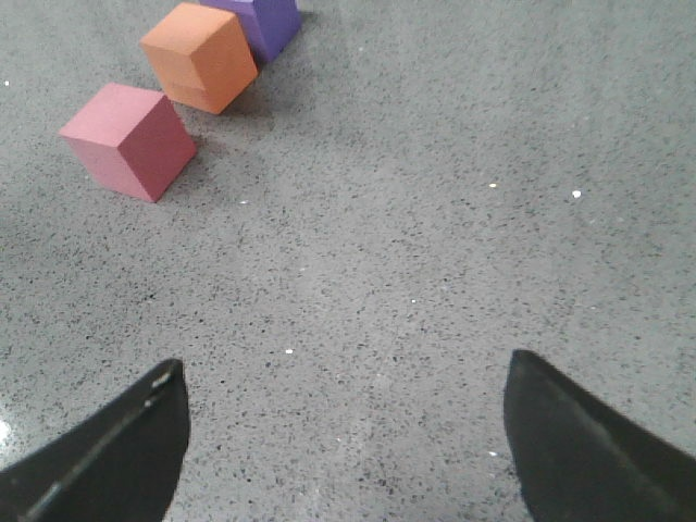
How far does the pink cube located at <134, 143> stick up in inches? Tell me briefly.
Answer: As it sits, the pink cube located at <134, 143> is 2.4 inches tall.
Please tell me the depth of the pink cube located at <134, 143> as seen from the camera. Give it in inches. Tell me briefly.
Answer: The pink cube located at <134, 143> lies at roughly 15.1 inches from the camera.
